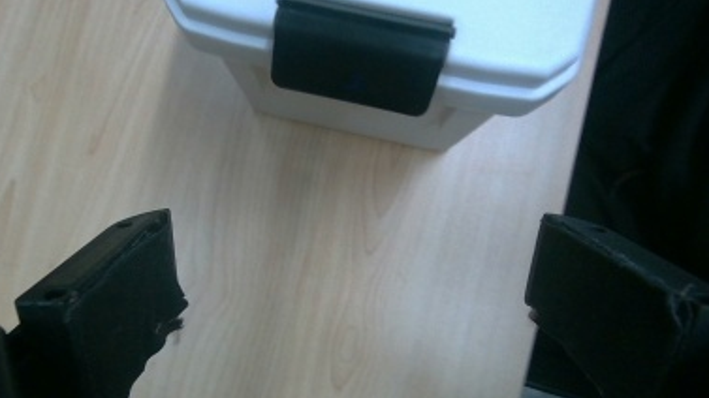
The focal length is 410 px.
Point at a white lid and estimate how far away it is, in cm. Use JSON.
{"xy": [514, 53], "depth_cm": 15.6}
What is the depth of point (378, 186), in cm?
29.8
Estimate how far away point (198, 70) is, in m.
0.314
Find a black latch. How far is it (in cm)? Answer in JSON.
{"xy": [356, 55], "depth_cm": 15.9}
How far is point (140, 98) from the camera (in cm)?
31.5
